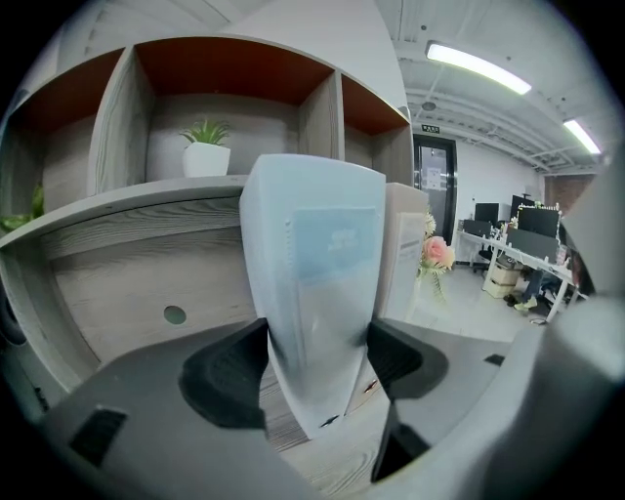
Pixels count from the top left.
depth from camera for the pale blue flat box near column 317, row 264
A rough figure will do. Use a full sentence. Measured from the camera, the pale blue flat box near column 317, row 264 is 0.06 meters away.
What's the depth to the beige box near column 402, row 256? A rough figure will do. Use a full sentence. The beige box near column 402, row 256 is at a depth of 0.09 meters.
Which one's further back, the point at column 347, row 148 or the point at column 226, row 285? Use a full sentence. Depth comparison of the point at column 347, row 148 and the point at column 226, row 285: the farther is the point at column 347, row 148.
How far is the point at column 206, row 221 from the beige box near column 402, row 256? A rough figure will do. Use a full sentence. The direct distance between the point at column 206, row 221 and the beige box near column 402, row 256 works out to 0.28 meters.
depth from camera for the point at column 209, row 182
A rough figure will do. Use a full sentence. Looking through the camera, the point at column 209, row 182 is about 0.12 meters away.
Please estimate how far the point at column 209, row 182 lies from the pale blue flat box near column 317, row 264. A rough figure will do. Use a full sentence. The Euclidean distance from the point at column 209, row 182 to the pale blue flat box near column 317, row 264 measures 0.14 meters.
